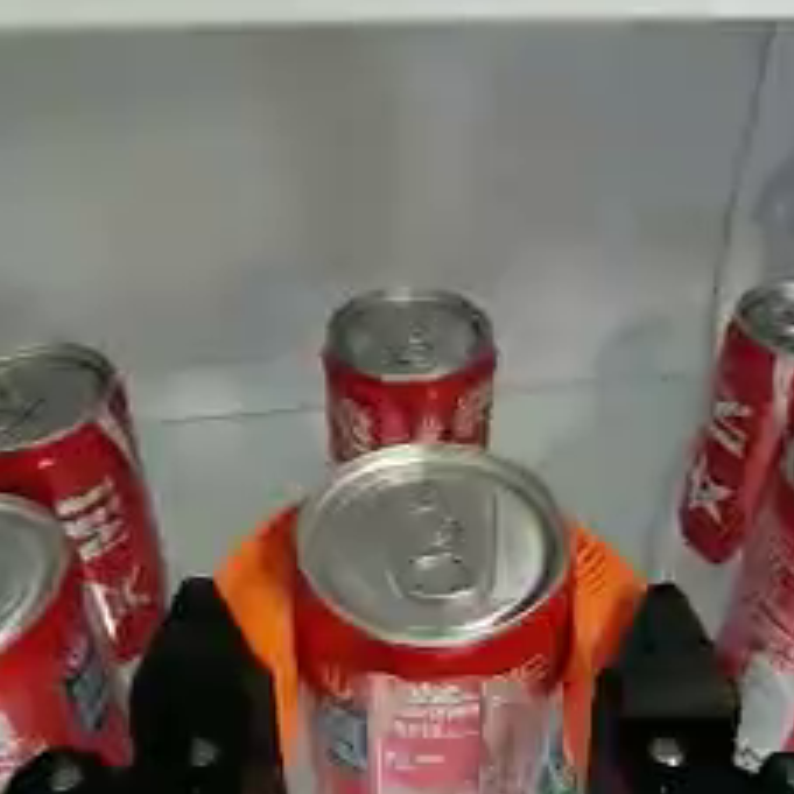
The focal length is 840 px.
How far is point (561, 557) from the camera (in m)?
0.158
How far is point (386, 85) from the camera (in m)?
0.355
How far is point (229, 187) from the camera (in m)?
0.369
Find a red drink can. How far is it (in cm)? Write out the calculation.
Position in the image: (403, 348)
Edges: (328, 378), (495, 365)
Span in pixels = sqrt((495 - 328)^2 + (378 - 365)^2) = 168 px
True span: about 5.3 cm
Distance from the camera = focal length * true span / span in pixels = 840 * 5.3 / 168 = 26.5 cm
